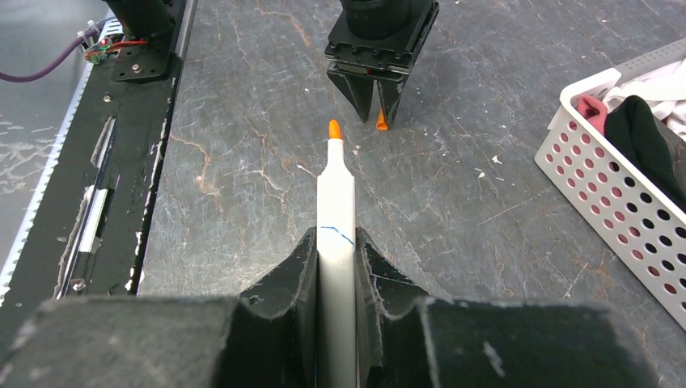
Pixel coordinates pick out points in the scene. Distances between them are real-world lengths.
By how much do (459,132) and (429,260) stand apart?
14.9 centimetres

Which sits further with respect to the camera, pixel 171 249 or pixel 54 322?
pixel 171 249

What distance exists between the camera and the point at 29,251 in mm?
331

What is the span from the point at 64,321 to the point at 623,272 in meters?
0.37

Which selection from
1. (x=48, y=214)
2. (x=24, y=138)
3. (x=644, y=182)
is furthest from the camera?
(x=24, y=138)

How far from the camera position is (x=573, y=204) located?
319 millimetres

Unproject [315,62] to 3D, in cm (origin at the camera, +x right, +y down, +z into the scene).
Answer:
(-3.2, -16.7, 44.0)

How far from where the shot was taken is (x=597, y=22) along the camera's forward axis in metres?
0.45

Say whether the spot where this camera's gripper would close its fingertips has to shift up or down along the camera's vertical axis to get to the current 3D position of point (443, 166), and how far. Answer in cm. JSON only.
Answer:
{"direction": "up", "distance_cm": 4.5}

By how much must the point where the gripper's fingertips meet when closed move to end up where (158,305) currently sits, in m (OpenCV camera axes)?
(-0.016, -0.006, -0.115)

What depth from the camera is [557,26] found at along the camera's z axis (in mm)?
445

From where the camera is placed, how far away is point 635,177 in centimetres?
24.3

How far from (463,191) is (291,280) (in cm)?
28.2

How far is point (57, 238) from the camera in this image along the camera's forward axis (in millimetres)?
336

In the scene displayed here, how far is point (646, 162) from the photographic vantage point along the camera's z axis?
0.790 feet

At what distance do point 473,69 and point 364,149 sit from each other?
6.95 inches

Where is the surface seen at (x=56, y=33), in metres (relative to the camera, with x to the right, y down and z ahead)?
(-0.412, -0.234, 0.502)

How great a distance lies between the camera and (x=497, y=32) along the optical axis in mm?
447

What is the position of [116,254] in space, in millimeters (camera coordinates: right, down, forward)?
(-212, 56, 328)

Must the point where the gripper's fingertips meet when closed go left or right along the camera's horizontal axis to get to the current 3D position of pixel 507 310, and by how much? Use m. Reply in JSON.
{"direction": "right", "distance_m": 0.018}

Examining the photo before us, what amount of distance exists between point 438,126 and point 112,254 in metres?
0.35

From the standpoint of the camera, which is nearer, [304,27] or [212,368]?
[212,368]

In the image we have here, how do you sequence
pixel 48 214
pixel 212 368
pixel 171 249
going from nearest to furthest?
pixel 212 368 < pixel 171 249 < pixel 48 214

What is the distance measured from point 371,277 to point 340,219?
0.03 m

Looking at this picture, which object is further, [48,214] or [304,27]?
[304,27]

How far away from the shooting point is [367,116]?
381mm

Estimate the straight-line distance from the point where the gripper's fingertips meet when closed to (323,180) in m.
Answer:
0.04
